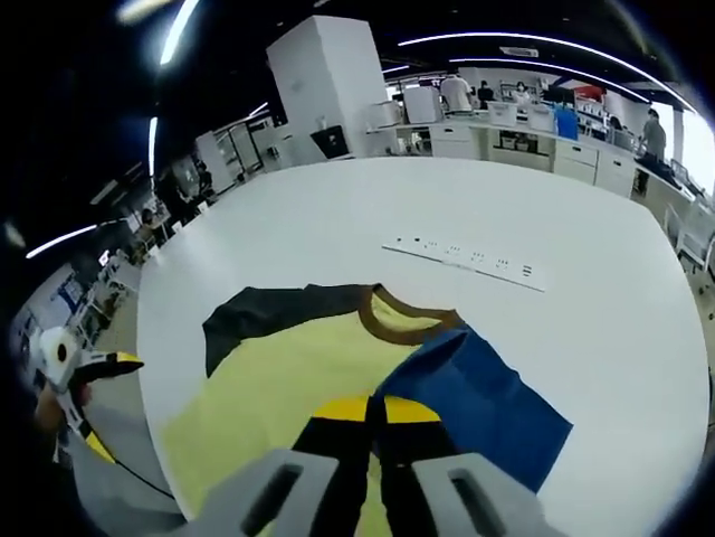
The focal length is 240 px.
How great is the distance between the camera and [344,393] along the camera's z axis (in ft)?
0.78

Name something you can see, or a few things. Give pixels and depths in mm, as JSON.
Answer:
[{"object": "pale strip", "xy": [469, 260], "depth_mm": 352}]

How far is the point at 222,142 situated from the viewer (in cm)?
453.3

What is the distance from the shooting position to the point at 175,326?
409mm

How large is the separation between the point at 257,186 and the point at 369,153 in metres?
1.79

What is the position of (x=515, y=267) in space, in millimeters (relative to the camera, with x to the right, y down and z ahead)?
(227, -26, 315)

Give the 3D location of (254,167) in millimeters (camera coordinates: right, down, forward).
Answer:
(-3134, -3178, 5235)

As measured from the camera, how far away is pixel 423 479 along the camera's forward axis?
0.05 metres

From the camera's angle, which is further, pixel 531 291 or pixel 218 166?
pixel 218 166

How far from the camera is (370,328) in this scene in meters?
0.30

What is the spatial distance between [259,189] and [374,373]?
50.05 inches

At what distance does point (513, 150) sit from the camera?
3.23 m

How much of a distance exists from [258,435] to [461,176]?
2.535 ft

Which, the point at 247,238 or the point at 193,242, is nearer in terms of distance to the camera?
the point at 247,238

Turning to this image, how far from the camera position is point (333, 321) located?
0.32m

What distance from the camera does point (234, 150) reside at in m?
4.82

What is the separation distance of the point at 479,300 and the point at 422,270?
0.343 ft

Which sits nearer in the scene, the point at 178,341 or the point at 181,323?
the point at 178,341
